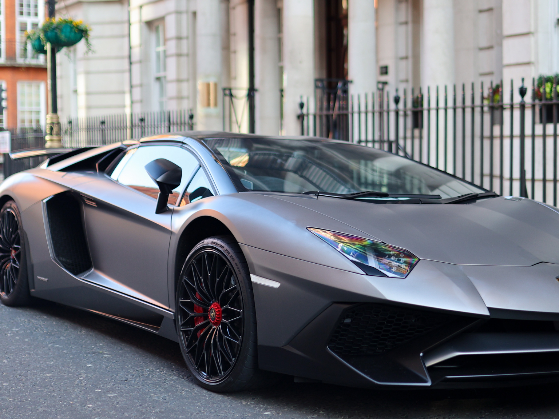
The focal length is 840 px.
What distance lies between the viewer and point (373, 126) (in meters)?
10.5

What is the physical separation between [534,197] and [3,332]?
271 inches

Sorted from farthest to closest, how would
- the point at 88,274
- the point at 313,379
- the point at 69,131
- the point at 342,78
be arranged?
the point at 69,131
the point at 342,78
the point at 88,274
the point at 313,379

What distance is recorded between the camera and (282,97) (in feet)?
56.9

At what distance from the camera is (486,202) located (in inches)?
174

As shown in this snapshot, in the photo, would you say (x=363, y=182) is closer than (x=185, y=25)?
Yes

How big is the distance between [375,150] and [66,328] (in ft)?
7.62

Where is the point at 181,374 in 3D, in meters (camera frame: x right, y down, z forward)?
(-0.51, 0.86, 4.44)

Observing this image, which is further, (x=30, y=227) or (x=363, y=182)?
(x=30, y=227)

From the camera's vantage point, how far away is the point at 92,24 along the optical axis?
2407 centimetres

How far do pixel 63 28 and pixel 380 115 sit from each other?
6810 mm

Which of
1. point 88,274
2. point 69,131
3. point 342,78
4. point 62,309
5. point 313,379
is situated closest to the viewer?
point 313,379

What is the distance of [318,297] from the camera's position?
3.50 meters

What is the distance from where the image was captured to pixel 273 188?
4.31 m

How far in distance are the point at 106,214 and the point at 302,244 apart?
1862mm

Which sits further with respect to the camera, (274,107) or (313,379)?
(274,107)

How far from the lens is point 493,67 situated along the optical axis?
39.7 feet

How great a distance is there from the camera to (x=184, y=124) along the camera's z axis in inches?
665

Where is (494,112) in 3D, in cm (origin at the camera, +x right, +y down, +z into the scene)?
(308, -138, 1175)

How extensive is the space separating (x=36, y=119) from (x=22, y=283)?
4083 centimetres

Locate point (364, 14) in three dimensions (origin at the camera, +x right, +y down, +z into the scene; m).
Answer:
(1.38, -3.20, 13.54)

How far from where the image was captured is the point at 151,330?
15.1 feet

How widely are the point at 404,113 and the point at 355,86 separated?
3.52 m
